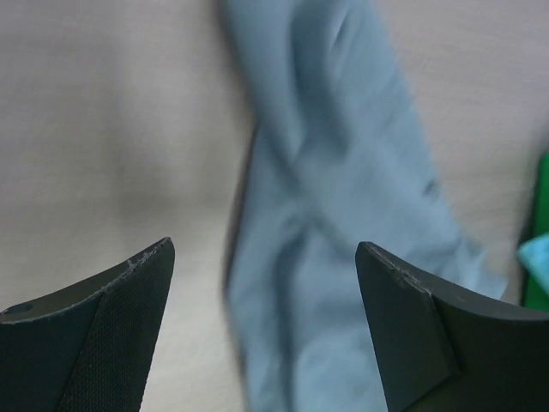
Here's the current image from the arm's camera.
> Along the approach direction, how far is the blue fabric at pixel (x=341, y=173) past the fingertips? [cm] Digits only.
9.3
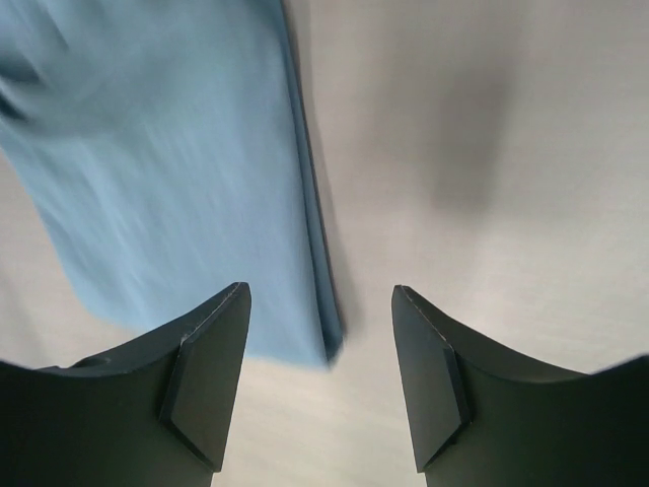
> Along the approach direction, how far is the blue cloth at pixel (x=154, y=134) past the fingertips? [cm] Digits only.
11.1
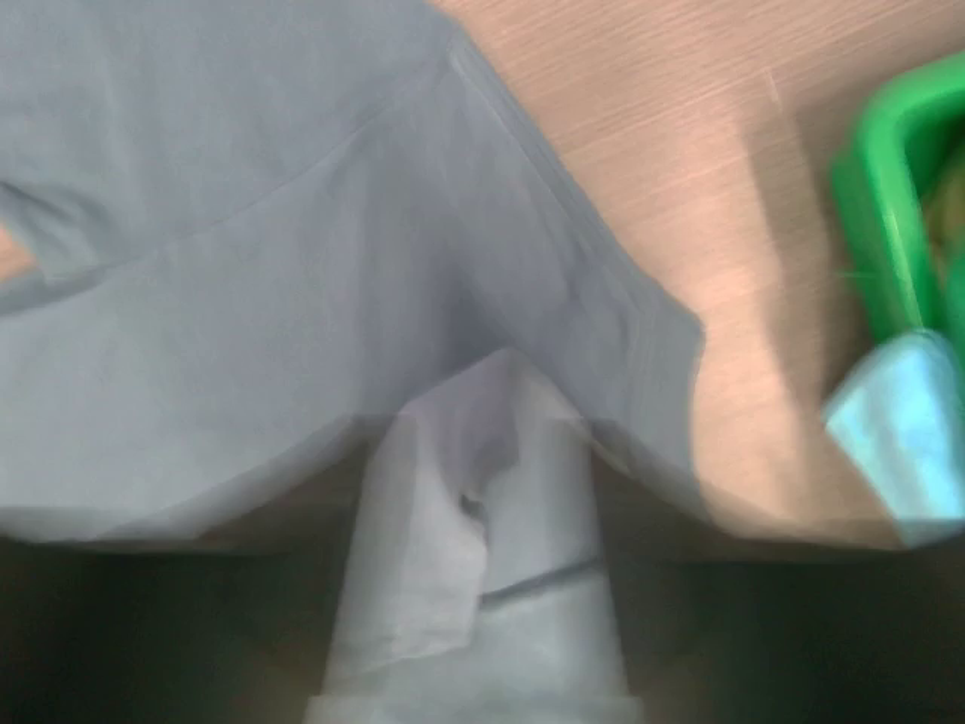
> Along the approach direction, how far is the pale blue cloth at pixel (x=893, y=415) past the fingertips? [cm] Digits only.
4.0
